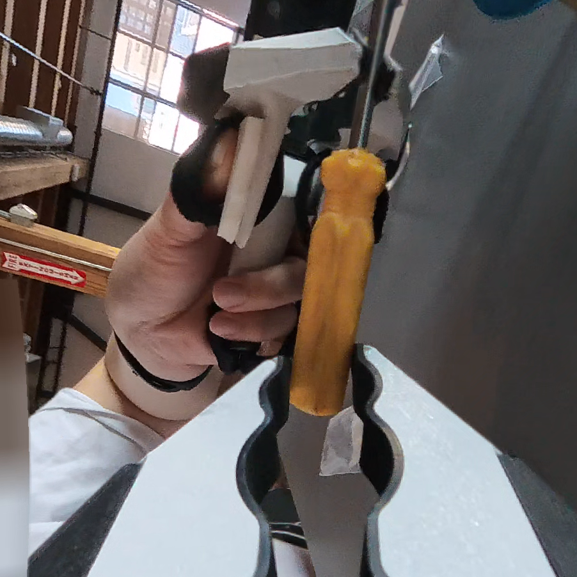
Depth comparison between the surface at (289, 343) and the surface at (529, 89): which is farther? surface at (289, 343)
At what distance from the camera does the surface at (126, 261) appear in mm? 254
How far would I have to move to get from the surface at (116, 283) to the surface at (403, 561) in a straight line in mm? 222
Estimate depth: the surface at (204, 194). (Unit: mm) 197
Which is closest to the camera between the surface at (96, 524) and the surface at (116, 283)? surface at (96, 524)
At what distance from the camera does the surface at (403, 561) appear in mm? 67
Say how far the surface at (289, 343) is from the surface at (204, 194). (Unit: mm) 83
